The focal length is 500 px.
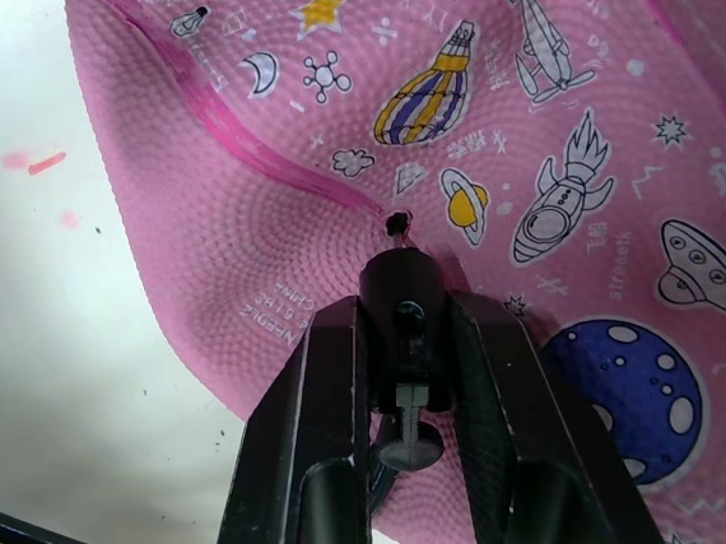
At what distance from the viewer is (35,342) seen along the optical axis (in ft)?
0.55

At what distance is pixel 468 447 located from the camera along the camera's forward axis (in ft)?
0.26

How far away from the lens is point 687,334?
3.06 inches

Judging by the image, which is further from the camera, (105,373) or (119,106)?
(105,373)

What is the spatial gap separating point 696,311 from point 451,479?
0.05 metres

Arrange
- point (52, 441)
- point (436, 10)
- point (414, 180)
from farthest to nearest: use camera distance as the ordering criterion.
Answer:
point (52, 441), point (414, 180), point (436, 10)

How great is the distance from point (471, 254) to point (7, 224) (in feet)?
0.53

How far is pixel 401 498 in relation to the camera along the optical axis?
0.10 metres

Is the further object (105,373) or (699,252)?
(105,373)

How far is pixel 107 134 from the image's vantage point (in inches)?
3.29

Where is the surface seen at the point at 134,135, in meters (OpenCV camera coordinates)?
(-0.039, -0.023, 0.084)

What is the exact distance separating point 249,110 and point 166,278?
1.37 inches

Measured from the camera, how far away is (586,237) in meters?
0.09

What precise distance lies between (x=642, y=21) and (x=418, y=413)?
7.1 cm

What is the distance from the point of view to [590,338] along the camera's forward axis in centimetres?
8.6

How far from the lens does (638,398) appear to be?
0.08 metres

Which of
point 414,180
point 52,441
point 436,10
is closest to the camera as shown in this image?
point 436,10

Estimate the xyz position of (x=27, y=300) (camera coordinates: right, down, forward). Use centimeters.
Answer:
(-11.6, 1.0, 16.8)

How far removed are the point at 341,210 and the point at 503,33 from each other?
0.04 meters

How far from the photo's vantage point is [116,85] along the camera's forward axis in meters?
0.08

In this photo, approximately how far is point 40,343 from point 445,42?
162 mm

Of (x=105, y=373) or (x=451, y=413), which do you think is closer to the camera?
(x=451, y=413)

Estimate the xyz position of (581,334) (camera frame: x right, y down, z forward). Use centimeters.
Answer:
(3.8, 1.1, 8.7)
